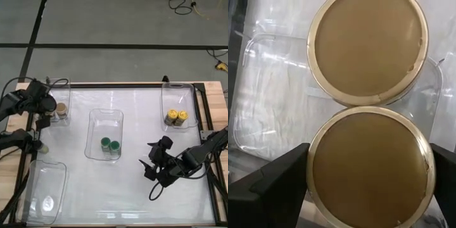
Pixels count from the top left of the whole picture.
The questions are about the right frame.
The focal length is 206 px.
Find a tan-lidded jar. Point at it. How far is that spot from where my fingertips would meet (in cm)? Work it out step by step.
Where the fingertips would meet: pixel (368, 151), depth ≈ 11.0 cm
Tan-lidded jar: pixel (371, 167), depth ≈ 8.8 cm
Ahead = object depth − fingertip depth = 8.8 − 11.0 = -2.2 cm
Right of the fingertips ≈ -0.1 cm
Down from the fingertips ≈ 0.3 cm
Distance = √(ahead² + right² + down²) = √((-2.2)² + (-0.1)² + 0.3²) = 2.2 cm
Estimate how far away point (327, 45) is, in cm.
10.2
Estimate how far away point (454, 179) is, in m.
0.080
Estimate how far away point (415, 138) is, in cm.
8.8
